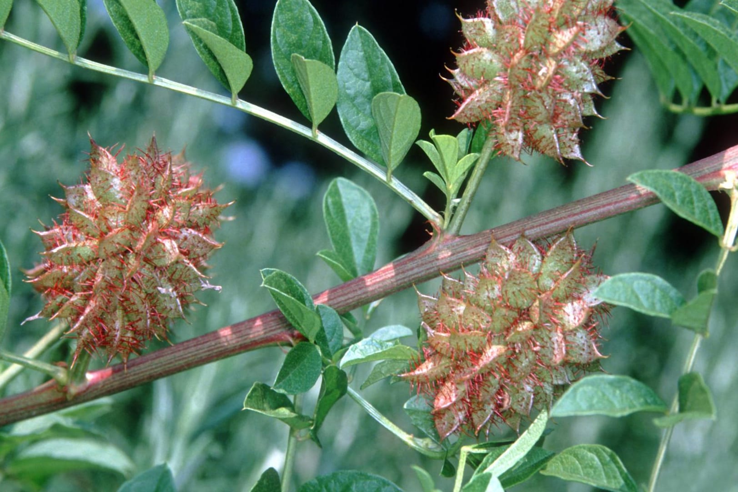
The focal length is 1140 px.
the green stem at pixel 471,187 longest visible dimension: 0.018 metres.
grip width for the green leaf at pixel 363,88: 0.011 metres.
the green stem at pixel 471,187 distance from viewpoint: 0.195 metres.
the green stem at pixel 471,187 grasp width: 0.002 metres.
the green leaf at pixel 363,88 depth (from camera): 0.202 metres.
